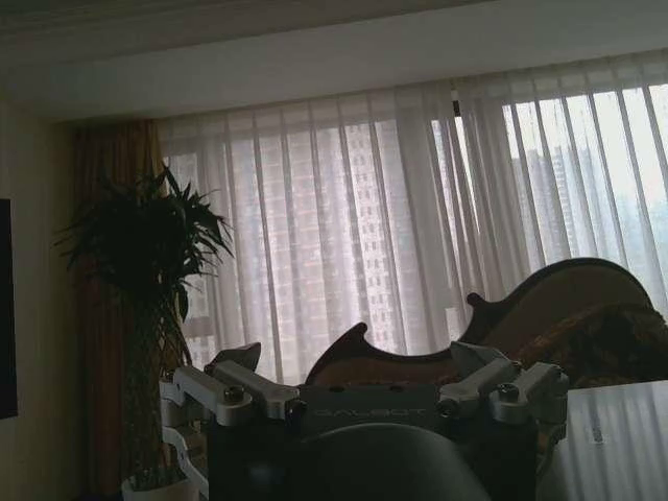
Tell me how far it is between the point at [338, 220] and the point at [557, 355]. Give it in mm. Around 1453 mm
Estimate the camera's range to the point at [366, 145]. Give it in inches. Around 105.0 in
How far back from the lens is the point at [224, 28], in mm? Around 1843 mm
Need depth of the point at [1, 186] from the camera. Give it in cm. Around 202.8 cm
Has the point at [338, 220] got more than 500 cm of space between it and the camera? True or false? False
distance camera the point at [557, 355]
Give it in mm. Around 1646 mm
